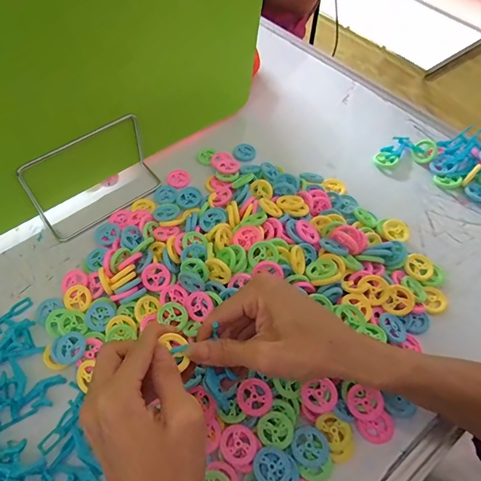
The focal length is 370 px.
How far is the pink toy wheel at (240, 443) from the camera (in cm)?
30.6
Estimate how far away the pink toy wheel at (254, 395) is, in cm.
32.1
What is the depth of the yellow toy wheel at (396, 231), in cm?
41.5
